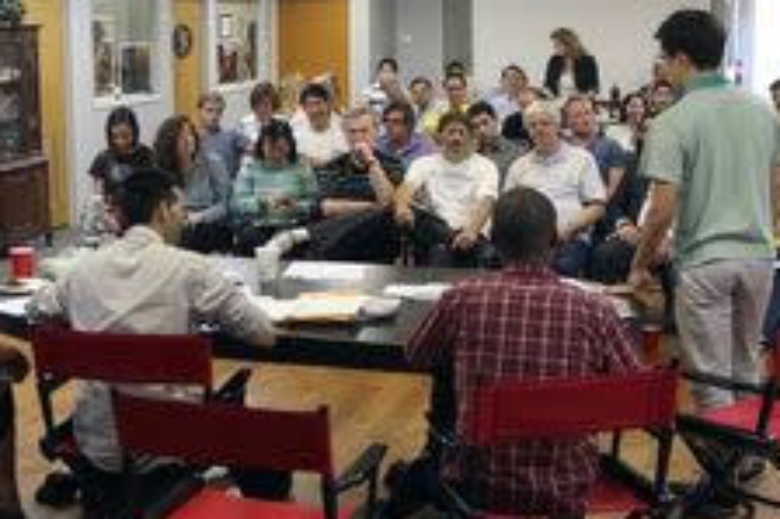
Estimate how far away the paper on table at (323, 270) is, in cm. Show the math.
Edges: (283, 269), (363, 272)
True span ≈ 29.5 cm
Apparent span = √((363 − 283)² + (272 − 269)²) = 80 px
Focal length ≈ 1390 px
Depth = focal length × true span ÷ apparent span = 1390 × 29.5 ÷ 80 = 512.6 cm
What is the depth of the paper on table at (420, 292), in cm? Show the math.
Edges: (383, 290), (445, 290)
True span ≈ 20.9 cm
Apparent span = 445 − 383 = 62 px
Depth = focal length × true span ÷ apparent span = 1390 × 20.9 ÷ 62 = 468.6 cm
